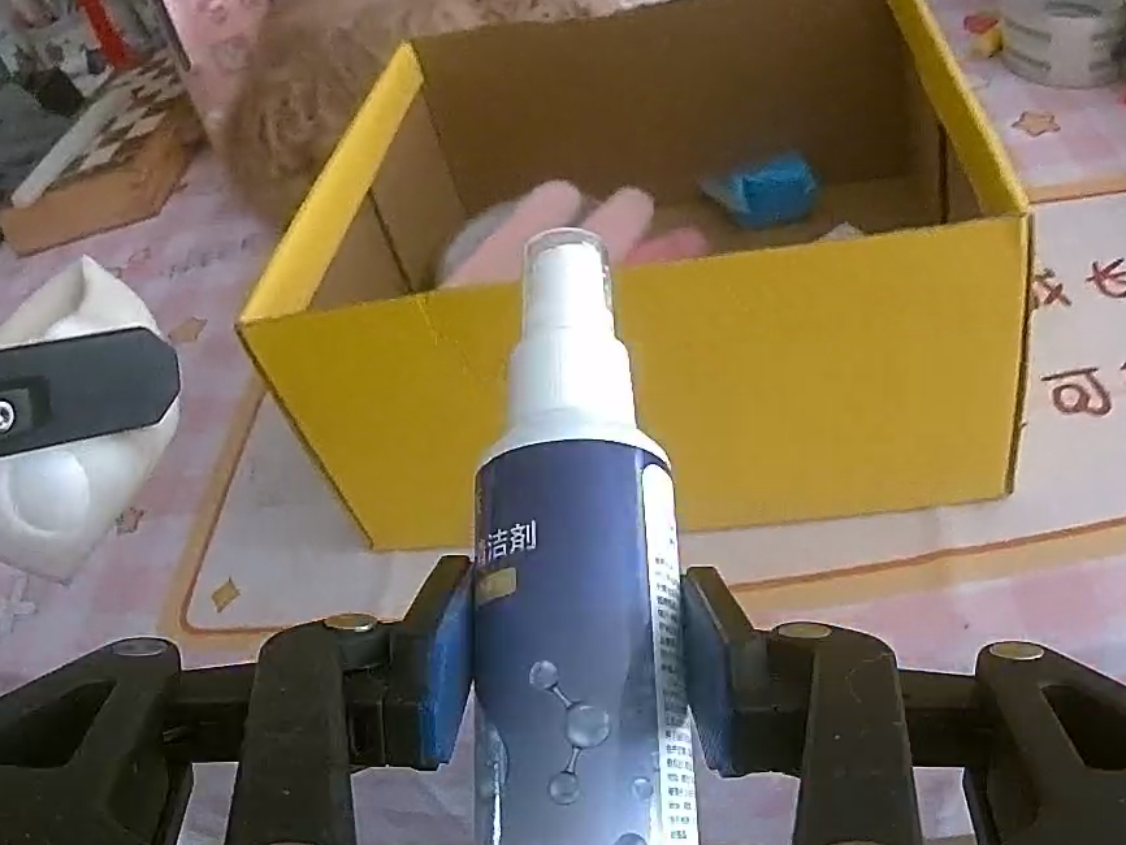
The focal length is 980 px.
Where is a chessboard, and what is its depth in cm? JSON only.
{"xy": [122, 154], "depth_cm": 64.9}
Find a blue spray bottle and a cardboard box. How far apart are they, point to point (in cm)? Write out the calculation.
Blue spray bottle: at (585, 746), depth ≈ 10.6 cm
Cardboard box: at (845, 376), depth ≈ 27.7 cm
Offset in the image plane ≈ 8.8 cm
Depth offset = 27.7 - 10.6 = 17.1 cm
Distance = √(offset in the image plane² + depth offset²) = √(8.8² + 17.1²) = 19.2 cm
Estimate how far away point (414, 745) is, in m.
0.09
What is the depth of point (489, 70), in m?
0.45
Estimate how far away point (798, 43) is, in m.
0.42
